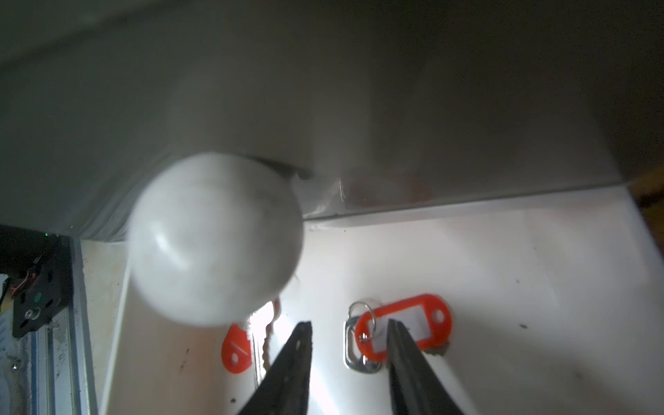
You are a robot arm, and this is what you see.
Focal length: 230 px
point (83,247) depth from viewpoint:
32 cm.
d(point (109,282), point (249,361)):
28 cm.
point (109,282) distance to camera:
29 cm.
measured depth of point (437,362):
11 cm.
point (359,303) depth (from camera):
13 cm.
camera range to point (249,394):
13 cm.
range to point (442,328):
12 cm.
